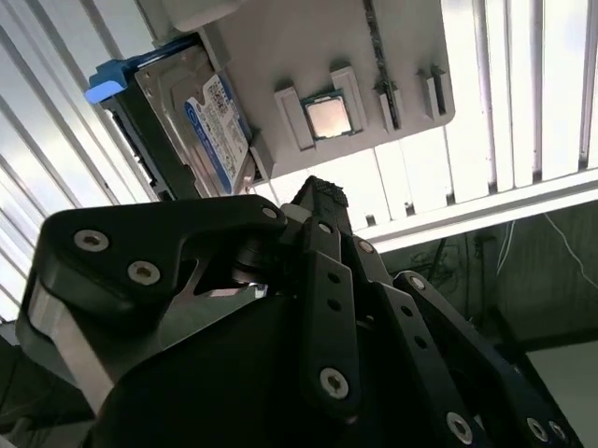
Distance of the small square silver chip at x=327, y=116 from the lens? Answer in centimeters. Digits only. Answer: 30.5
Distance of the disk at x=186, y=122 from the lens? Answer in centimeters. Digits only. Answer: 19.4
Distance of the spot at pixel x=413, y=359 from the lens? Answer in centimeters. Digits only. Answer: 7.6
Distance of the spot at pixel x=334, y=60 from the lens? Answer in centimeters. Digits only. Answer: 28.9
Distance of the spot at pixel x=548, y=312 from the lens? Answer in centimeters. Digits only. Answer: 155.6
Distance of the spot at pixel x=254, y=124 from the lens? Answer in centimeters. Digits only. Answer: 31.7
